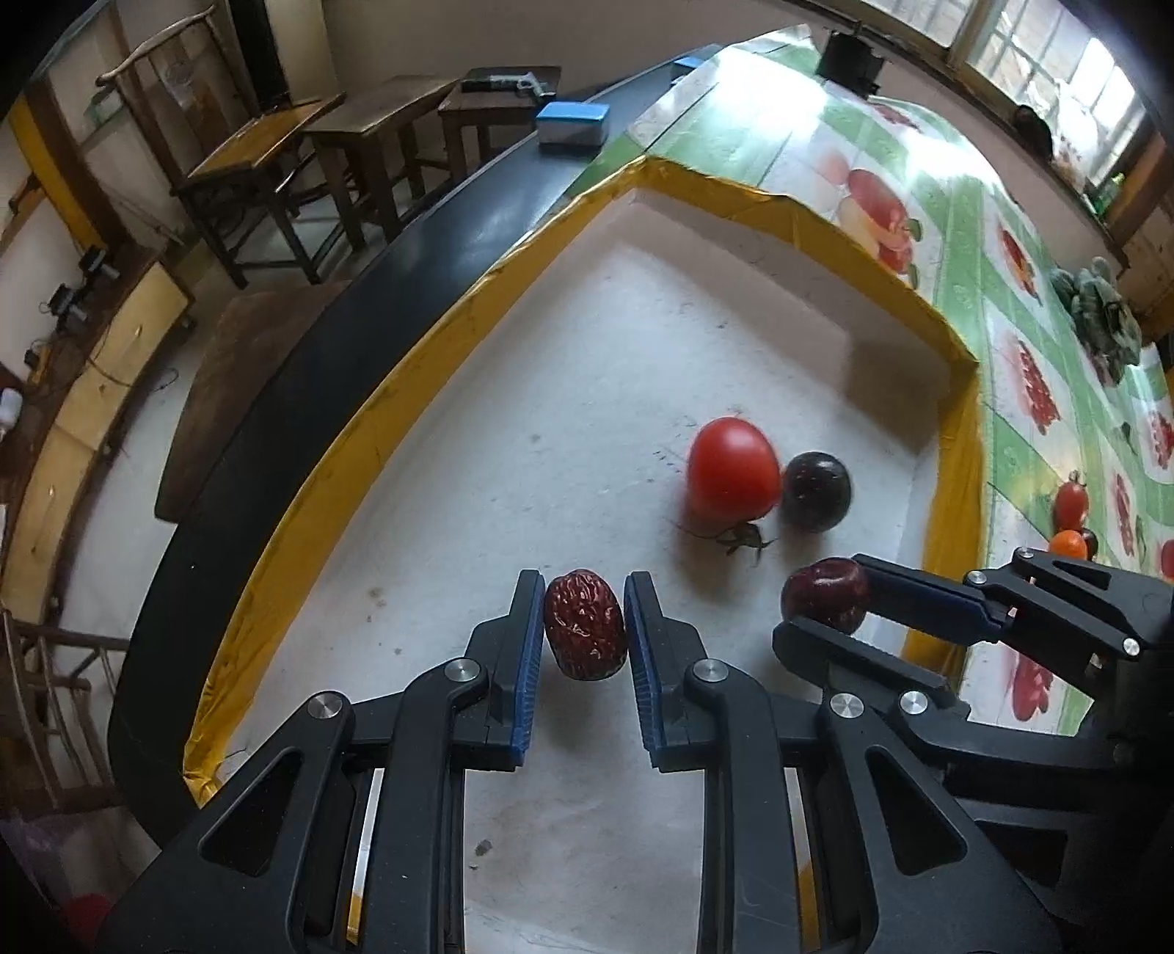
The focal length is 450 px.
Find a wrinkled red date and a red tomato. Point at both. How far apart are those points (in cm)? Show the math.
Wrinkled red date: pixel (580, 610), depth ≈ 11.0 cm
Red tomato: pixel (731, 475), depth ≈ 12.9 cm
Offset across the image ≈ 5.6 cm
Depth offset = 12.9 − 11.0 = 1.9 cm
Distance = √(offset across the image² + depth offset²) = √(5.6² + 1.9²) = 5.9 cm
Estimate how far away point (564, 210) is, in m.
0.14
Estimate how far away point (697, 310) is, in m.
0.18
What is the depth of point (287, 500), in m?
0.14
